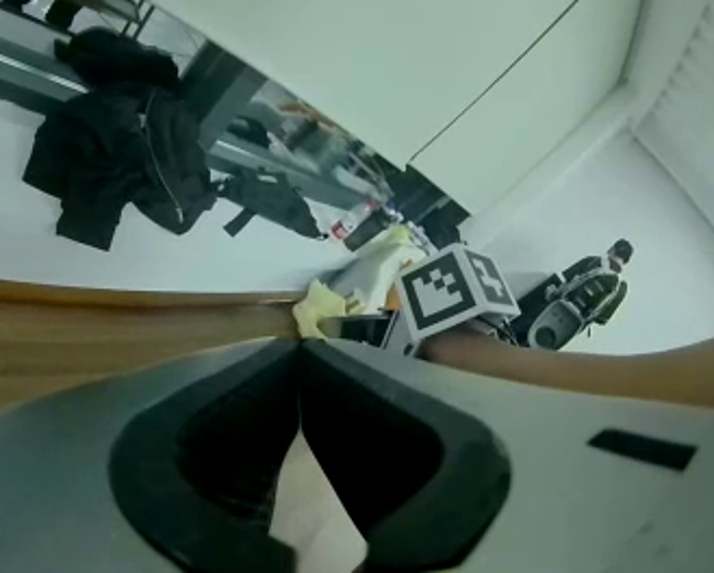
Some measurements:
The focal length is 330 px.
Q1. How far off is point (196, 142) from whoever took this picture? Report lengths in centimetres.
A1. Point (196, 142) sits about 66.0 centimetres away.

Q2. How far off is point (241, 320) from whoever took this picture? Report lengths in centimetres.
A2. Point (241, 320) sits about 30.9 centimetres away.

Q3. How far off is point (445, 33) from whoever took this picture? Report lengths in centimetres.
A3. Point (445, 33) sits about 75.8 centimetres away.

Q4. How far off is point (337, 163) from whoever took this picture? Report lengths in centimetres.
A4. Point (337, 163) sits about 173.3 centimetres away.

